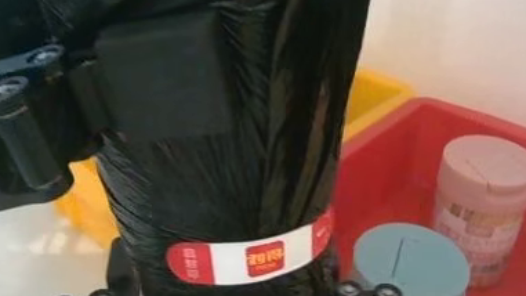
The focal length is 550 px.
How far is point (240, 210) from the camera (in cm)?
10.4
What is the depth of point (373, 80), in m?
0.411
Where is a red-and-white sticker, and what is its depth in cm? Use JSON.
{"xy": [220, 263], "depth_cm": 11.1}
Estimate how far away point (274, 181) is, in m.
0.102
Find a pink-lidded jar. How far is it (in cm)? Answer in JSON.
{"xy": [486, 180], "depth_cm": 28.3}
